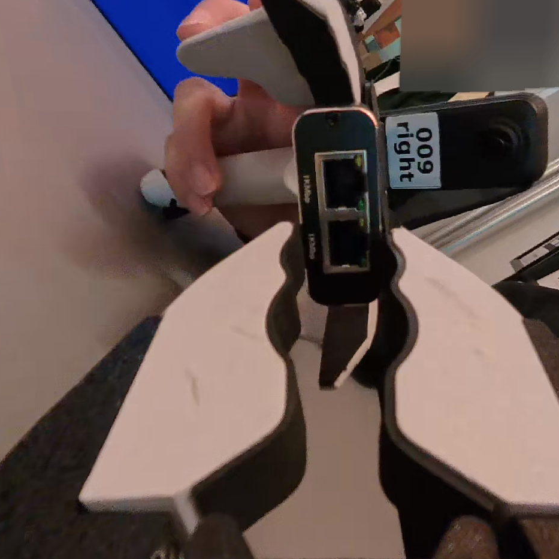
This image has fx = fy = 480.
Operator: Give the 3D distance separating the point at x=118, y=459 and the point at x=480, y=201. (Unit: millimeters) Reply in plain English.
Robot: Between the point at x=118, y=459 and the point at x=480, y=201, the distance is 1217 mm.
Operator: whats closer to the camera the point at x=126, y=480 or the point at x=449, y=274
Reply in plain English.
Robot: Out of the point at x=126, y=480 and the point at x=449, y=274, closest to the camera is the point at x=126, y=480.
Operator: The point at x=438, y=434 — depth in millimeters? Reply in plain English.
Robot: From the lens, the point at x=438, y=434 is about 69 mm away.
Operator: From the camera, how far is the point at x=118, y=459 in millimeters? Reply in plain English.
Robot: The point at x=118, y=459 appears at a camera distance of 71 mm.
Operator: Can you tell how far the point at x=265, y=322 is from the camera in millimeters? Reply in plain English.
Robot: The camera sees the point at x=265, y=322 at a depth of 93 mm.
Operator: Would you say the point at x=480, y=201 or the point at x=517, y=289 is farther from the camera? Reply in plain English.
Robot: Between the point at x=480, y=201 and the point at x=517, y=289, the greater distance from the camera belongs to the point at x=480, y=201.
